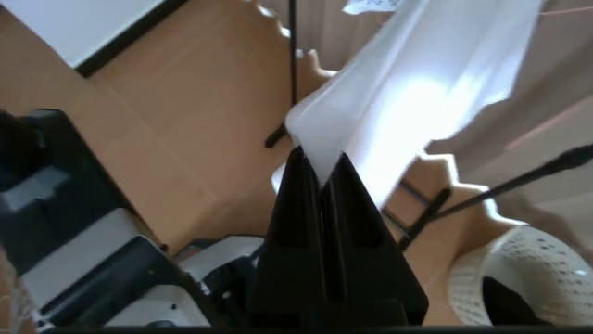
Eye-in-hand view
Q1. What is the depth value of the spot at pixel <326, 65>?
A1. Close to 1.432 m.

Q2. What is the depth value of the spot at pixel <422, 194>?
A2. Close to 1.333 m.

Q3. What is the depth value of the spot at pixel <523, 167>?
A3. Close to 1.025 m.

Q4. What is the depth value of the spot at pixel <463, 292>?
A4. Close to 1.017 m.

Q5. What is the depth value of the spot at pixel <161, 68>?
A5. Close to 1.601 m.

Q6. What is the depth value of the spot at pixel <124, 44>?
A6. Close to 1.623 m.

